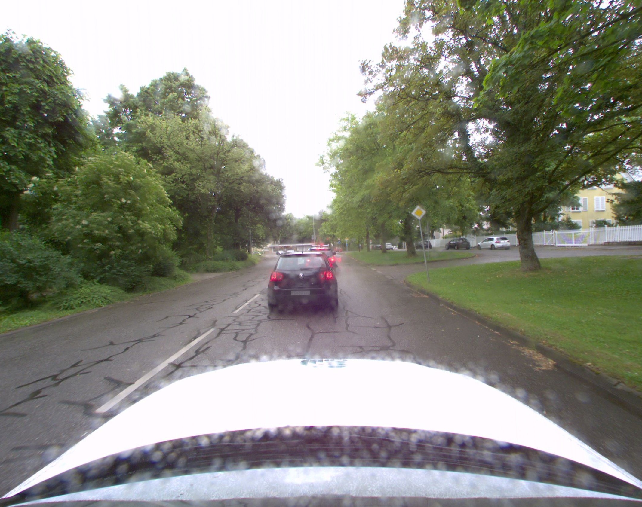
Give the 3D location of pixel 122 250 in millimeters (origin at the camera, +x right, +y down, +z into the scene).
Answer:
(-7530, -116, 11013)

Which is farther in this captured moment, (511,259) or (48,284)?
(511,259)

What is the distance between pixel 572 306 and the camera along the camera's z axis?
621 centimetres

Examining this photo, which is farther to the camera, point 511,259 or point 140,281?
point 511,259

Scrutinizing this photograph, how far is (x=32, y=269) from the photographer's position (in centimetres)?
970

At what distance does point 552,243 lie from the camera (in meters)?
30.6

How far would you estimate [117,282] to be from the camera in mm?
10841

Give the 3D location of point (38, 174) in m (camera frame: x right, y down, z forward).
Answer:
(-12.44, -3.44, 12.67)

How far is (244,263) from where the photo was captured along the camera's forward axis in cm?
2740

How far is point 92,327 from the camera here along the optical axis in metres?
6.52

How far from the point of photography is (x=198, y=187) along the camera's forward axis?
19938mm

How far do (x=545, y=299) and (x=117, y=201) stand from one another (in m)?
13.8

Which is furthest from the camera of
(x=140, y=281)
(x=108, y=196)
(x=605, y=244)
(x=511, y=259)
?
(x=605, y=244)

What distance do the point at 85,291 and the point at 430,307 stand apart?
10.7 meters

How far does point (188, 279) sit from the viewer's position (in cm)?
1677

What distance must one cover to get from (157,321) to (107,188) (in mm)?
6657

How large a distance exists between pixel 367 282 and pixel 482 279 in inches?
173

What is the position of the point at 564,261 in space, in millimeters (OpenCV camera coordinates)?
(10869, 328, 13100)

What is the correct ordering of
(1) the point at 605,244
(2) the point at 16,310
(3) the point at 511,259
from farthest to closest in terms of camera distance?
1. (1) the point at 605,244
2. (3) the point at 511,259
3. (2) the point at 16,310

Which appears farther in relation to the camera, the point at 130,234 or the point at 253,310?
the point at 130,234

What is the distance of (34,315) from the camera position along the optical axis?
315 inches

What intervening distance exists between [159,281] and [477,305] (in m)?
12.7

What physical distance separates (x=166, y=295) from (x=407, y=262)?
1672 cm
